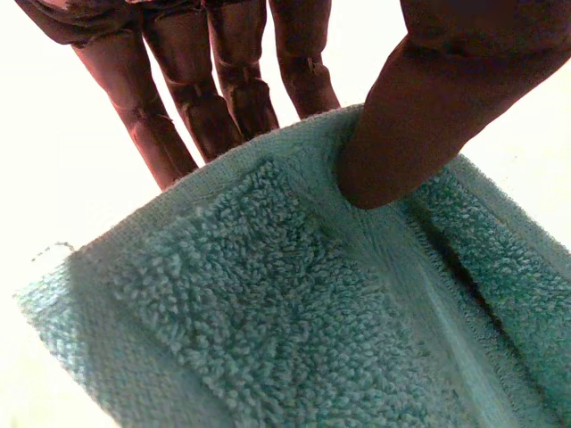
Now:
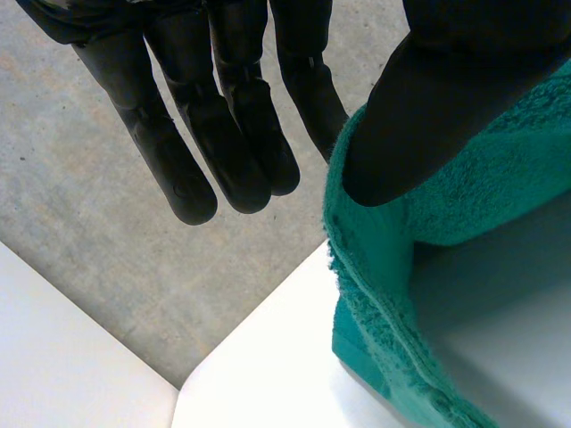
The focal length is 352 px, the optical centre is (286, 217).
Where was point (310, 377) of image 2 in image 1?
out of view
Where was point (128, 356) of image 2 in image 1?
out of view
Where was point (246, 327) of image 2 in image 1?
out of view
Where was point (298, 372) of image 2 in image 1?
out of view
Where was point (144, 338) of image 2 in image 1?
out of view
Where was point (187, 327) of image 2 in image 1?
out of view
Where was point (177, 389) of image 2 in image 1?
out of view
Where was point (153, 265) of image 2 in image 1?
out of view
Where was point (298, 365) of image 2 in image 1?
out of view
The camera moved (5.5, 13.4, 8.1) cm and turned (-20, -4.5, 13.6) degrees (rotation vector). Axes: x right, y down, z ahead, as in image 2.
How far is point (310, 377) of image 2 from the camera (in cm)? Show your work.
Same point in image 1: out of view, so can't triangulate
Depth ≈ 36.7 cm
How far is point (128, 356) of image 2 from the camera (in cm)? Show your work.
Same point in image 1: out of view, so can't triangulate
Depth ≈ 61.4 cm
